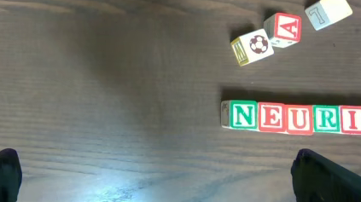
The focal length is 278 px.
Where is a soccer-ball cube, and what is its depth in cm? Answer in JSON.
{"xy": [254, 47], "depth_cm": 29.7}
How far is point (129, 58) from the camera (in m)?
0.317
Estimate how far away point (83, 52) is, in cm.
31.4
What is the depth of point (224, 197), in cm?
29.9
